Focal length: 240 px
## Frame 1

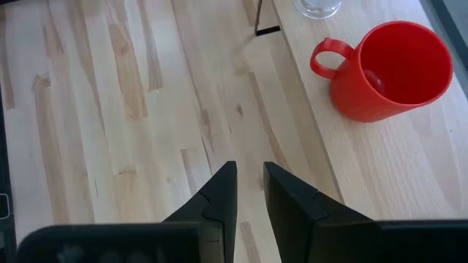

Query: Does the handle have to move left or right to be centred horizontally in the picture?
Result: left
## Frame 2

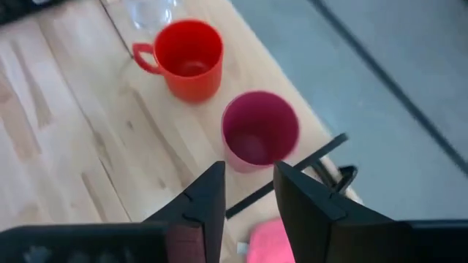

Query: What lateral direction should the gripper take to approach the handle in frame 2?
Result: left
